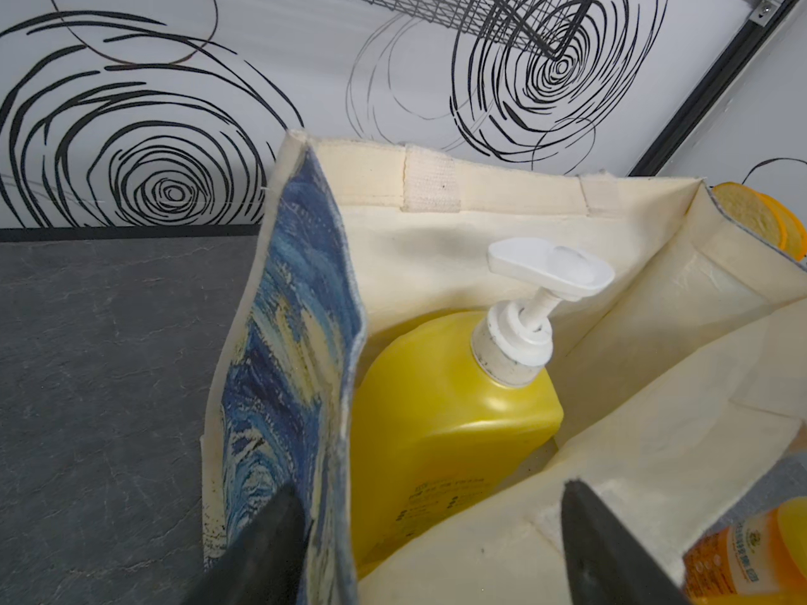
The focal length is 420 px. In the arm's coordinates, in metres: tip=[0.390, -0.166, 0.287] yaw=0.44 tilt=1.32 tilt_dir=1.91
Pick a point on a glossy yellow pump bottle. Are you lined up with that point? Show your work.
Glossy yellow pump bottle: at (440, 416)
Spot straight below the gripper: below the image
Offset right in the image: about 0.035 m
Offset up in the image: about 0.062 m
Image right, in the arm's axes = (cos(yaw), sin(yaw)) = (cos(0.44), sin(0.44)) = (0.905, 0.426)
Image up, in the arm's axes = (-sin(yaw), cos(yaw)) = (-0.426, 0.905)
Move = offset right * image right + offset up * image up = 0.035 * (0.905, 0.426) + 0.062 * (-0.426, 0.905) = (0.005, 0.071) m
Goal = tip + move = (0.390, -0.166) + (0.005, 0.071) = (0.395, -0.095) m
Length of the move = sqrt(0.005^2 + 0.071^2) = 0.071 m
Lined up (within 0.02 m)? 0.071 >= 0.02, so no
